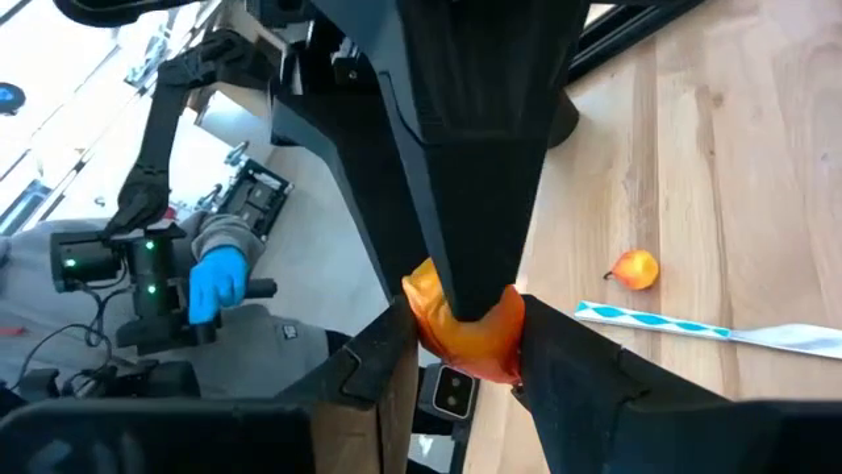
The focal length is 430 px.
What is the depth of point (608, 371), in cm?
6.5
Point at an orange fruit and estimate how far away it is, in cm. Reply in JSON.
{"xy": [463, 333], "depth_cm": 9.1}
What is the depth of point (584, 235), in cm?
42.0
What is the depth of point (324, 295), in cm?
338.5
